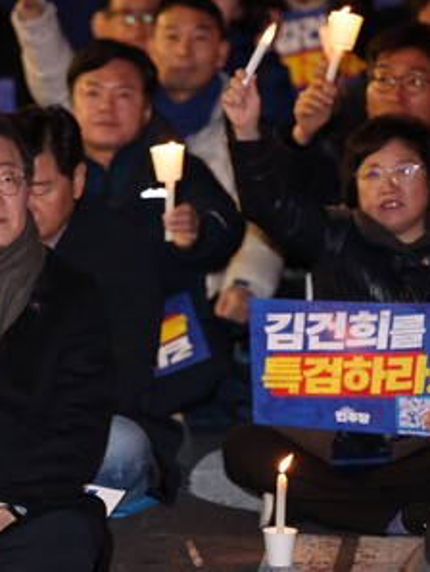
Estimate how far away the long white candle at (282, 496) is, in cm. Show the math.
Opposite edges: (286, 455), (277, 530)
Physical size ≈ 22.1 cm
Size in the image = √((286 − 277)² + (530 − 455)²) = 76 px
Focal length ≈ 4060 px
Distance = focal length × physical size / size in the image = 4060 × 22.1 / 76 = 1180.6 cm
